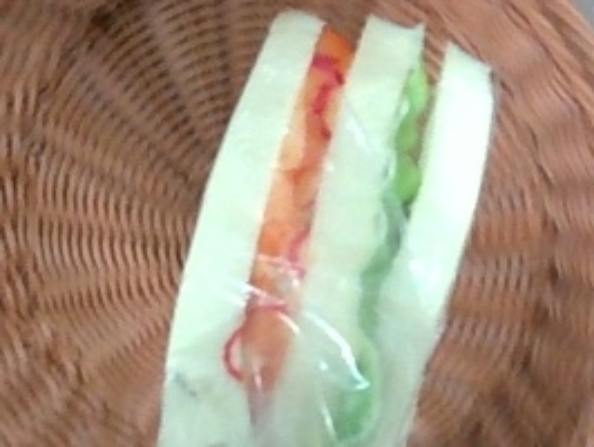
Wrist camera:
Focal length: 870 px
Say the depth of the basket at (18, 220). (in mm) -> about 369 millimeters
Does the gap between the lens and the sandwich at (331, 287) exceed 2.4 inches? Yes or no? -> yes
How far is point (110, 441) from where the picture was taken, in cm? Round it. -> about 38 centimeters
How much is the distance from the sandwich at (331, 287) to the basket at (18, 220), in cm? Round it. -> about 26 centimeters
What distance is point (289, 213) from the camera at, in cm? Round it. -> about 15 centimeters
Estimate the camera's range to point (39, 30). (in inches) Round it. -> about 13 inches
